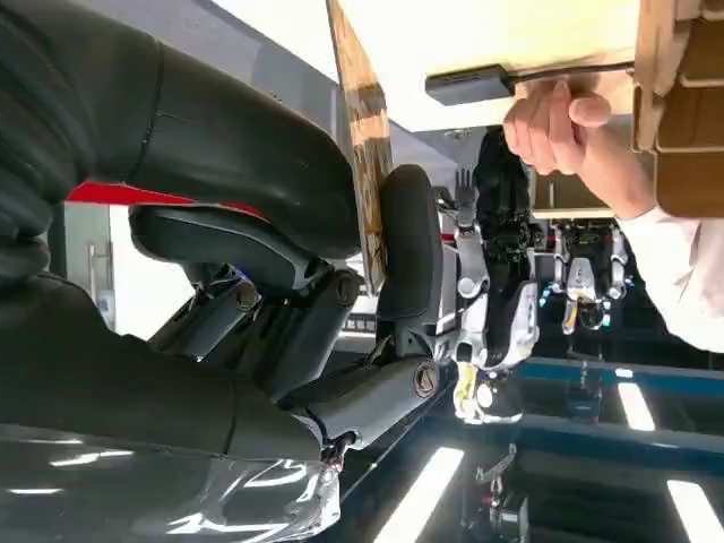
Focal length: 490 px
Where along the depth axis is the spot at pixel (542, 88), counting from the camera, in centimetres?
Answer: approx. 41.9 centimetres
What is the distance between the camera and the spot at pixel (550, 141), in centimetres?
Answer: approx. 41.0 centimetres
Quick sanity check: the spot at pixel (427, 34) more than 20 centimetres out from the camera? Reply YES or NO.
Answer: YES
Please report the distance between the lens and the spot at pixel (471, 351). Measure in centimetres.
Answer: approx. 200.2 centimetres
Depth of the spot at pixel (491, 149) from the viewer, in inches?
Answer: approx. 84.3 inches
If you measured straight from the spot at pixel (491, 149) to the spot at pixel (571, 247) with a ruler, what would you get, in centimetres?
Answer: approx. 274.0 centimetres
